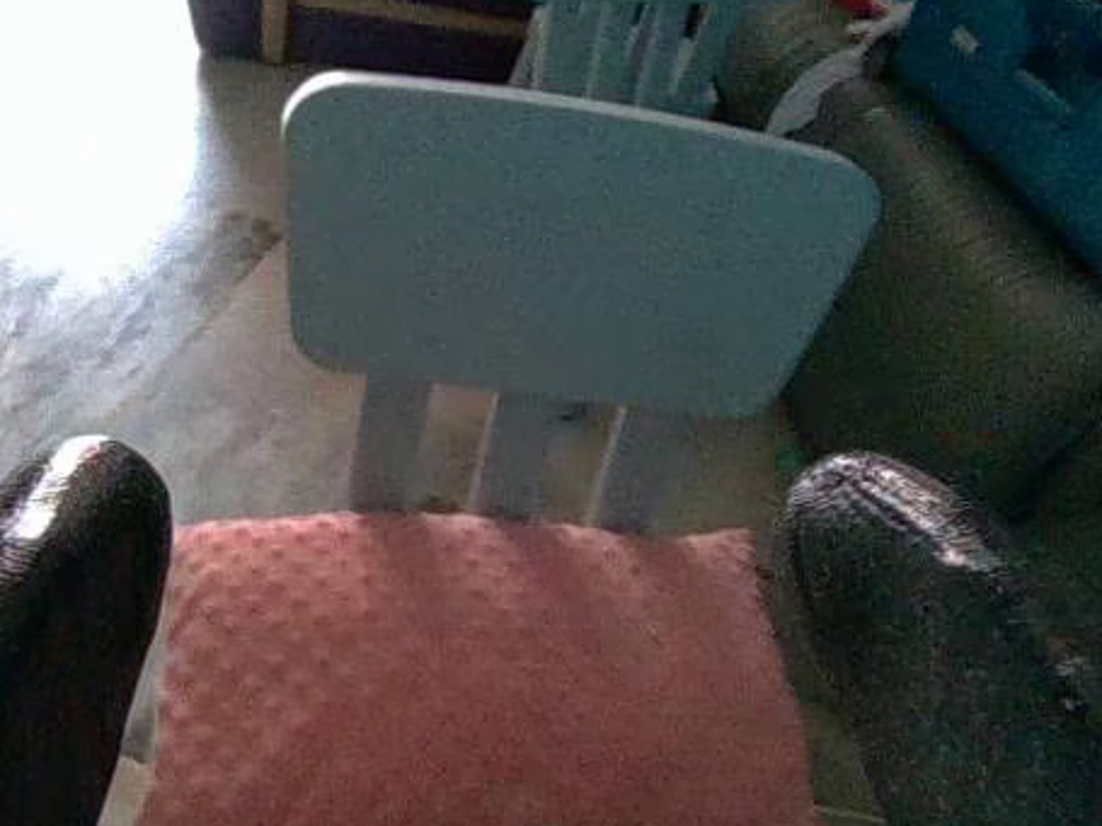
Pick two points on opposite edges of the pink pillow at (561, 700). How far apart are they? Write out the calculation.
Real size ~ 39.5 cm
Endpoints: (159, 704), (794, 699)
Apparent size = sqrt((794 - 159)**2 + (704 - 699)**2) = 635 px
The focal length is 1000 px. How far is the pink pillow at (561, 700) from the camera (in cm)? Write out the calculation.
Distance = focal length * real size / apparent size = 1000 * 39.5 / 635 = 62.2 cm
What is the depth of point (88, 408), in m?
1.21
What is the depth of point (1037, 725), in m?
0.07
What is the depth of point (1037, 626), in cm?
7.0
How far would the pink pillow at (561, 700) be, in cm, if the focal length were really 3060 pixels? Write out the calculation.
Distance = focal length * real size / apparent size = 3060 * 39.5 / 635 = 190.3 cm
